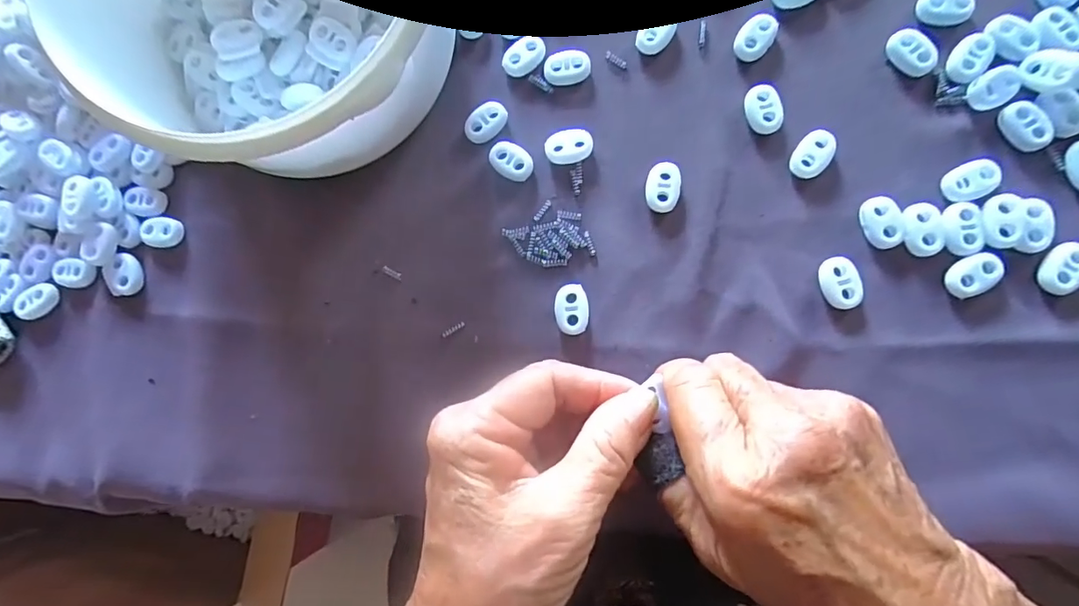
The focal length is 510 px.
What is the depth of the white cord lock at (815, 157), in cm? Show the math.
Edges: (829, 131), (797, 177)
True size ≈ 2.5 cm
Size in pixels = √((829 − 797)² + (177 − 131)²) = 56 px
Distance from the camera = focal length × true size ÷ size in pixels = 510 × 2.5 ÷ 56 = 22.8 cm
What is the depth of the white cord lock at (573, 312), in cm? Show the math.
Edges: (571, 283), (571, 335)
True size ≈ 2.4 cm
Size in pixels = 335 − 283 = 52 px
Distance from the camera = focal length × true size ÷ size in pixels = 510 × 2.4 ÷ 52 = 23.5 cm
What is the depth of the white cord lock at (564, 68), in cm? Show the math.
Edges: (543, 68), (591, 68)
True size ≈ 2.3 cm
Size in pixels = 591 − 543 = 48 px
Distance from the camera = focal length × true size ÷ size in pixels = 510 × 2.3 ÷ 48 = 24.4 cm
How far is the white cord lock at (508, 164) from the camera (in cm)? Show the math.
Edges: (491, 147), (531, 175)
True size ≈ 2.3 cm
Size in pixels = √((531 − 491)² + (175 − 147)²) = 49 px
Distance from the camera = focal length × true size ÷ size in pixels = 510 × 2.3 ÷ 49 = 23.9 cm
